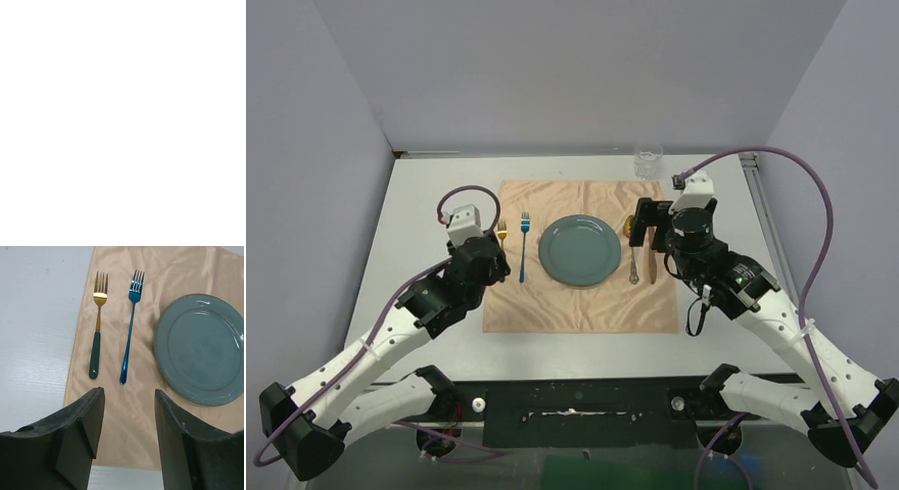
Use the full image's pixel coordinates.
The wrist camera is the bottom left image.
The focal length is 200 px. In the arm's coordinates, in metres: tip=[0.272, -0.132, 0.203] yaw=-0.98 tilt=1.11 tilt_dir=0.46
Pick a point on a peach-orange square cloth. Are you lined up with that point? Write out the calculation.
Peach-orange square cloth: at (189, 271)
Where the gripper would land if lowered straight down: (103, 401)
Offset right in the image ≈ 0.168 m
Offset up in the image ≈ 0.277 m
Image right, in the arm's axes = (cos(yaw), sin(yaw)) = (cos(-0.98), sin(-0.98)) = (0.557, -0.830)
Image up, in the arm's axes = (-sin(yaw), cos(yaw)) = (0.830, 0.557)
Move = offset right * image right + offset up * image up = 0.168 * (0.557, -0.830) + 0.277 * (0.830, 0.557) = (0.323, 0.015) m
Target = tip + move = (0.272, -0.132) + (0.323, 0.015) = (0.595, -0.117) m
Length of the move = sqrt(0.323^2 + 0.015^2) = 0.323 m
Lined up (within 0.02 m)? 0.323 >= 0.02, so no
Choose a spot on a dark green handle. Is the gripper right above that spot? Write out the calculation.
Dark green handle: at (95, 353)
Where the gripper would land if lowered straight down: (103, 401)
Offset right in the image ≈ -0.018 m
Offset up in the image ≈ 0.079 m
Image right, in the arm's axes = (cos(yaw), sin(yaw)) = (cos(-0.98), sin(-0.98)) = (0.557, -0.830)
Image up, in the arm's axes = (-sin(yaw), cos(yaw)) = (0.830, 0.557)
Move = offset right * image right + offset up * image up = -0.018 * (0.557, -0.830) + 0.079 * (0.830, 0.557) = (0.056, 0.059) m
Target = tip + move = (0.272, -0.132) + (0.056, 0.059) = (0.328, -0.073) m
Length of the move = sqrt(0.056^2 + 0.059^2) = 0.081 m
Lined up (within 0.02 m)? 0.081 >= 0.02, so no
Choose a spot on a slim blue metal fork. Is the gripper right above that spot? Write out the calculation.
Slim blue metal fork: at (134, 295)
Where the gripper would land if lowered straight down: (103, 401)
Offset right in the image ≈ 0.049 m
Offset up in the image ≈ 0.199 m
Image right, in the arm's axes = (cos(yaw), sin(yaw)) = (cos(-0.98), sin(-0.98)) = (0.557, -0.830)
Image up, in the arm's axes = (-sin(yaw), cos(yaw)) = (0.830, 0.557)
Move = offset right * image right + offset up * image up = 0.049 * (0.557, -0.830) + 0.199 * (0.830, 0.557) = (0.192, 0.070) m
Target = tip + move = (0.272, -0.132) + (0.192, 0.070) = (0.464, -0.062) m
Length of the move = sqrt(0.192^2 + 0.070^2) = 0.204 m
Lined up (within 0.02 m)? 0.204 >= 0.02, so no
